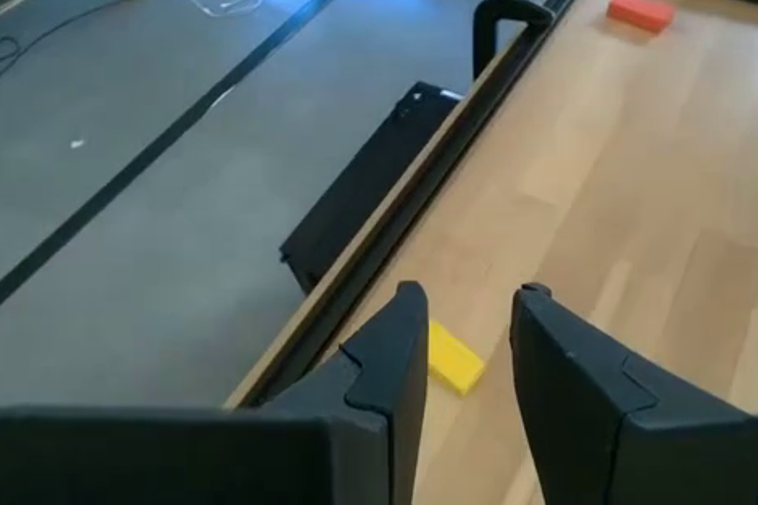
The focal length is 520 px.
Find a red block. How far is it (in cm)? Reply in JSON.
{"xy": [642, 12], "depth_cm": 53.8}
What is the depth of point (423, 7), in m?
2.041
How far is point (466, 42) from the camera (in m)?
1.884
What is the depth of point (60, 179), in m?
1.614
